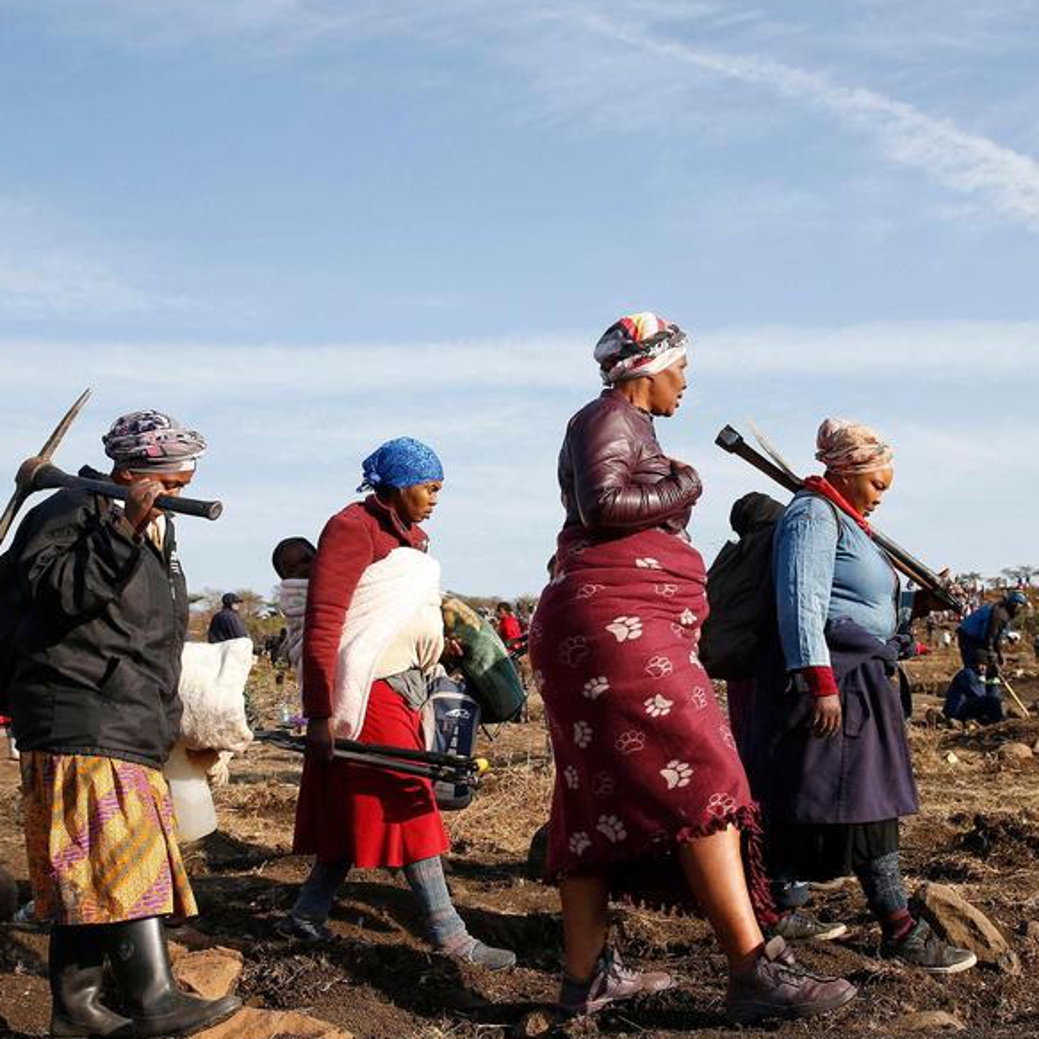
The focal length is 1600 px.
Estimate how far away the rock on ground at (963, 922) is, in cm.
503.5
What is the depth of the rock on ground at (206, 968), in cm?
469.1
